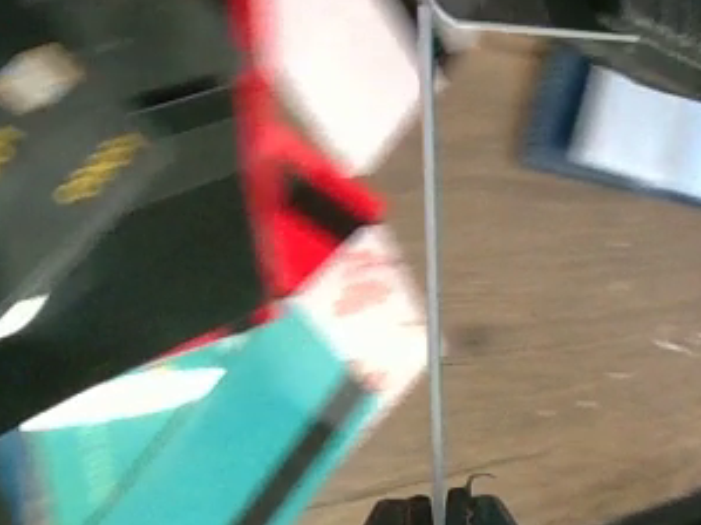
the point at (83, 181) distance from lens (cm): 18.0
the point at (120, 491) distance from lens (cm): 21.8
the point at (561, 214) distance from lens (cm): 30.4
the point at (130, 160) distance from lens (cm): 18.5
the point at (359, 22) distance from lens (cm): 22.7
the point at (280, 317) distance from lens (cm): 23.5
